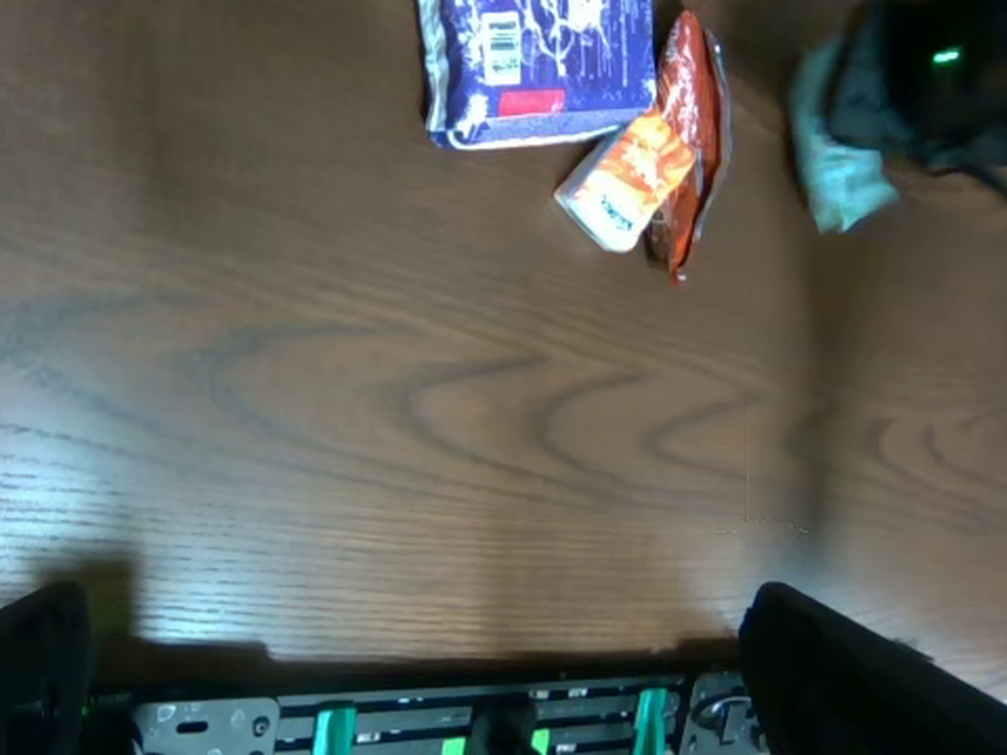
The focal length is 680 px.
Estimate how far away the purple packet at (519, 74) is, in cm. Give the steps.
Real size ≈ 12.5 cm
Edge pixels: (429, 74), (655, 74)
Size in the image = 655 − 429 = 226 px
Depth = focal length × real size / size in the image = 680 × 12.5 / 226 = 37.6 cm
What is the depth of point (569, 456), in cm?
45.4
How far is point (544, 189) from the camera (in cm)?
42.2
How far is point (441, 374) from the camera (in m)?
0.41
